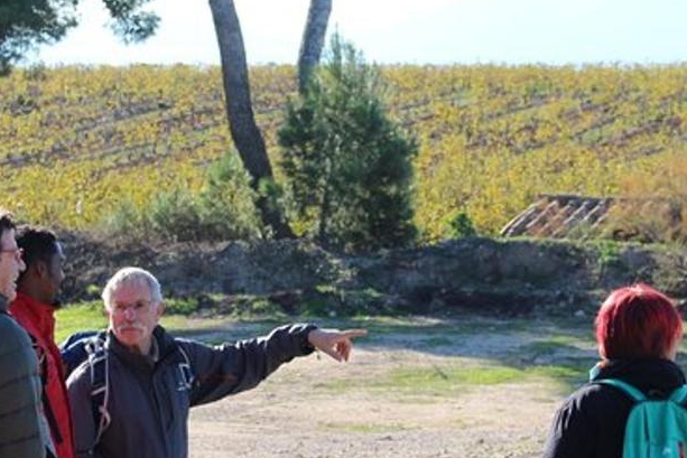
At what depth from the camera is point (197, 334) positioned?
19378 millimetres

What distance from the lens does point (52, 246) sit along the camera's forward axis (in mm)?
5549

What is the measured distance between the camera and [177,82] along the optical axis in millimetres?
51996

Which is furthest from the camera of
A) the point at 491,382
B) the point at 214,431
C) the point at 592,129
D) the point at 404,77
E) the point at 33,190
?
the point at 404,77

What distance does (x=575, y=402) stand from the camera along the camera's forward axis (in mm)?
4373

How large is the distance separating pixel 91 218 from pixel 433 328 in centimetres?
911

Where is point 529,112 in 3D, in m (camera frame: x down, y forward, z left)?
(-2.99, 44.56, -4.76)

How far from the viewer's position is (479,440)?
1255cm

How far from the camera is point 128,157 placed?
1552 inches

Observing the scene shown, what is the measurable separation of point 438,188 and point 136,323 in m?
25.9

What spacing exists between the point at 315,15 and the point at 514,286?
623 cm

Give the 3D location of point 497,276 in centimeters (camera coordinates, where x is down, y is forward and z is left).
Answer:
(59, 2175, -192)

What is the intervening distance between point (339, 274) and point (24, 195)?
10.7 meters

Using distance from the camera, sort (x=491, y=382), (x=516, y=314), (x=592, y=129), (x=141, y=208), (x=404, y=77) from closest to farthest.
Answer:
(x=491, y=382) < (x=516, y=314) < (x=141, y=208) < (x=592, y=129) < (x=404, y=77)

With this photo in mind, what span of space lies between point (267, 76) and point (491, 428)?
4013cm

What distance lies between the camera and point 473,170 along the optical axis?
34.3 m

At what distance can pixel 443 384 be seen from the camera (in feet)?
51.3

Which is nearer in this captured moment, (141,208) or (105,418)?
(105,418)

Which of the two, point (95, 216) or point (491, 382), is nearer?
point (491, 382)

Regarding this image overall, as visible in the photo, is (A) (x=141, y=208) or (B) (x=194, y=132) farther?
(B) (x=194, y=132)

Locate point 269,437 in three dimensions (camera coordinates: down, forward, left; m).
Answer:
(1.55, 12.90, 0.55)

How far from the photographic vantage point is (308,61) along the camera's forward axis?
2562 cm

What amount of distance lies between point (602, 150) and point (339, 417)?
24.9 metres
